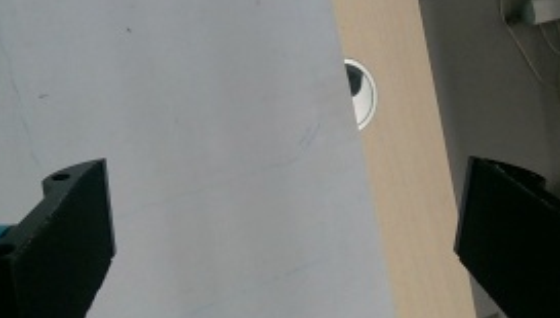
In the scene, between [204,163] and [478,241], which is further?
[204,163]

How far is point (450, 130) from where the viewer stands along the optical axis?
1.124m

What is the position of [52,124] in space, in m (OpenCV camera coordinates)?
(-0.125, -0.019, 0.233)

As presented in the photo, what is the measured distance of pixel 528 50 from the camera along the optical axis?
1.224m

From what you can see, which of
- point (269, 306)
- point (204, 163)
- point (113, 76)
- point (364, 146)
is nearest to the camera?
point (113, 76)

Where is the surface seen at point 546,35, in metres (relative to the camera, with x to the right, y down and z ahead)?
(0.704, -0.328, 1.251)

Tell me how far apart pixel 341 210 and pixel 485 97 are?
3.259 ft

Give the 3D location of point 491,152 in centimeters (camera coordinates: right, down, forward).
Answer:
(52.7, -1.5, 117.5)

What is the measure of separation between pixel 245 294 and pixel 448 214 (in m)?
0.184

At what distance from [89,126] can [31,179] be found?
42mm

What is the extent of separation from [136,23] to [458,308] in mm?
328

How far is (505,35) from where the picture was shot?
1.191 m

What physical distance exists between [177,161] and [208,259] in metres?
0.064

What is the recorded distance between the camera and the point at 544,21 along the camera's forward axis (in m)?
1.174

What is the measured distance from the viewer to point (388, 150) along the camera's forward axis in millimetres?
349

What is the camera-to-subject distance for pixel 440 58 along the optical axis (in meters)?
1.109

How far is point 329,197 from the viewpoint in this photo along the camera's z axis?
30.6 centimetres

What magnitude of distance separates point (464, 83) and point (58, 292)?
1.191 meters

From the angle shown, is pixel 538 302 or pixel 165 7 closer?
pixel 538 302

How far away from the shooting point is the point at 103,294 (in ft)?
0.809

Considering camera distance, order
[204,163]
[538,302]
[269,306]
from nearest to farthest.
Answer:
1. [538,302]
2. [204,163]
3. [269,306]

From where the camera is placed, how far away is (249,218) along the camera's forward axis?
0.282 m
